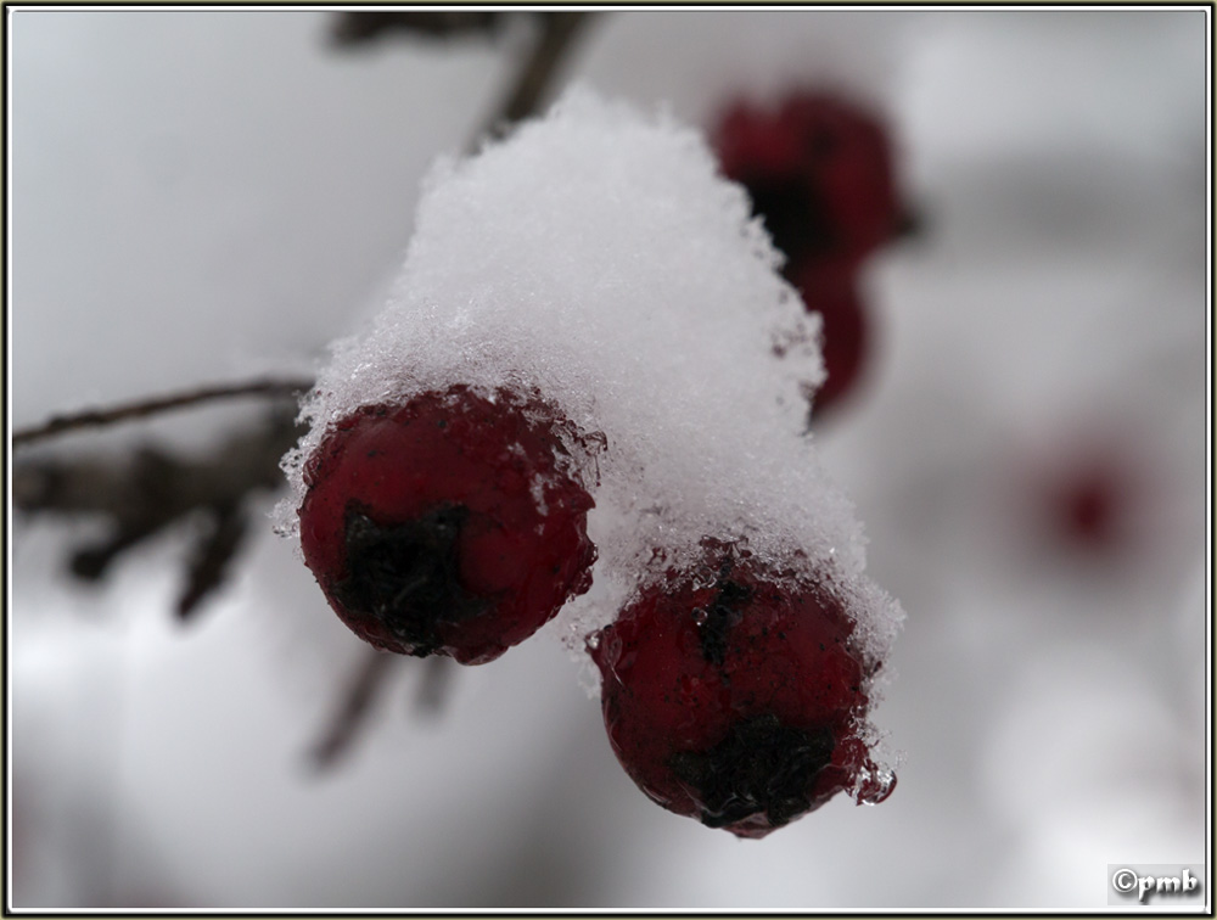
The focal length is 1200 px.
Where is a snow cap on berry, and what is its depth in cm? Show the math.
Pixel: (621, 343)
Edges: (436, 168), (898, 616)
Apparent size = √((898 - 436)² + (616 - 168)²) = 644 px
Actual size ≈ 2.3 cm
Distance from the camera = focal length · actual size / apparent size = 1200 · 2.3 / 644 = 4.3 cm
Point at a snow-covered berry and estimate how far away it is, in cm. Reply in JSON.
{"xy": [736, 693], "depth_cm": 3.9}
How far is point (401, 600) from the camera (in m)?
0.036
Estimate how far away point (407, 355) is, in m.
0.040
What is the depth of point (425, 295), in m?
0.042
